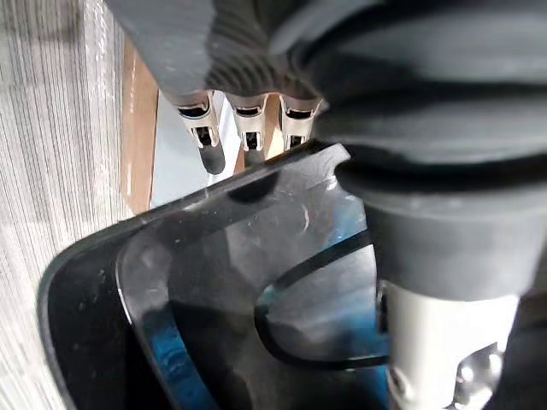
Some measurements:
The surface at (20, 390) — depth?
~87.4 centimetres
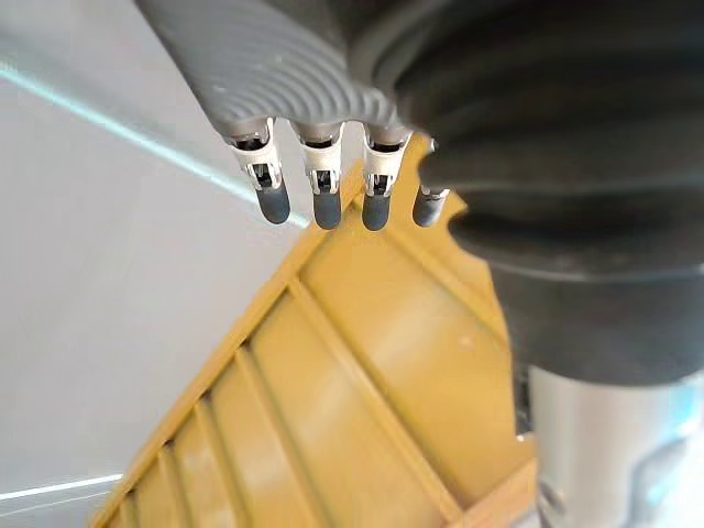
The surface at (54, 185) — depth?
~58.1 centimetres
